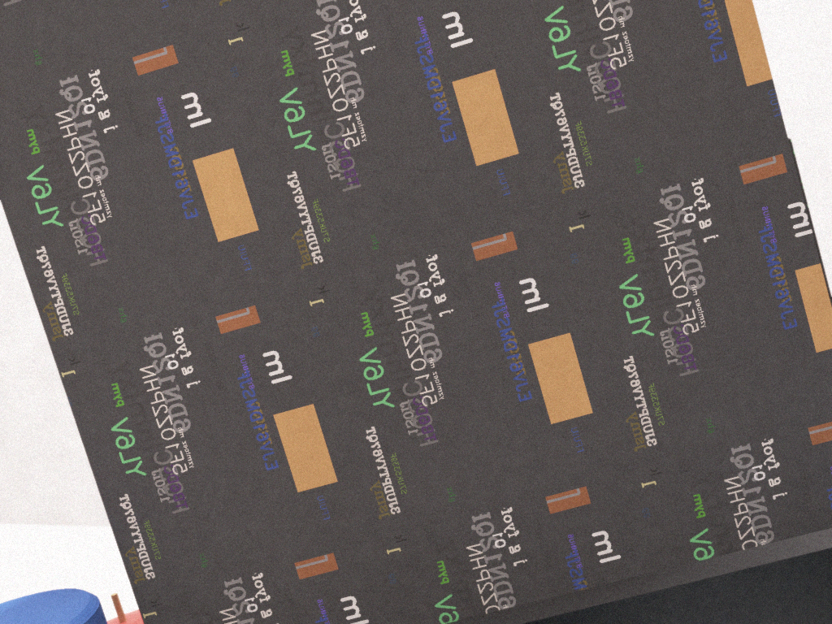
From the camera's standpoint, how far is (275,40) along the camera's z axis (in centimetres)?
34.2

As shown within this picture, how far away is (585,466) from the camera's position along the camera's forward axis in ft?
1.161

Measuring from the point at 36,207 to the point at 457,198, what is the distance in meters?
0.108

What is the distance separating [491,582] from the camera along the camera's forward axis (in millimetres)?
361

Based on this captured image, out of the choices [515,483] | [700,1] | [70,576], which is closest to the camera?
[700,1]

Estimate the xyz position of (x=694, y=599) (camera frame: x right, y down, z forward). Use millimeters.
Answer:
(49, 50, 243)

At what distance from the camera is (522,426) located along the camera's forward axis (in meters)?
0.353

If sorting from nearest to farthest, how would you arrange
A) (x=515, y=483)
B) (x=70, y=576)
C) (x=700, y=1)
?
(x=700, y=1) < (x=515, y=483) < (x=70, y=576)

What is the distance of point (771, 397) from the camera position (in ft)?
1.139

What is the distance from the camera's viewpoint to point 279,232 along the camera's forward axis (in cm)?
35.0

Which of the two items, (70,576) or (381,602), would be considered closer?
(381,602)

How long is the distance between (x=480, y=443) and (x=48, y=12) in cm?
15.4

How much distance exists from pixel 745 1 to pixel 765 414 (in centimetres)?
10.2

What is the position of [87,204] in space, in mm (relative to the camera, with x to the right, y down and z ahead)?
(-84, -27, 353)

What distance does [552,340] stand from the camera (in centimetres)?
34.9

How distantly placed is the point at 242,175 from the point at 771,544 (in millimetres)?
166

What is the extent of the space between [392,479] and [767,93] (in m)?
0.135

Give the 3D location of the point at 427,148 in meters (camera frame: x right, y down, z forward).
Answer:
(0.003, -0.041, 0.344)

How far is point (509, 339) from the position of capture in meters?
0.350

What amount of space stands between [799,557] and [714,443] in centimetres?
11.2

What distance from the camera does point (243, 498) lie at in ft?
1.188
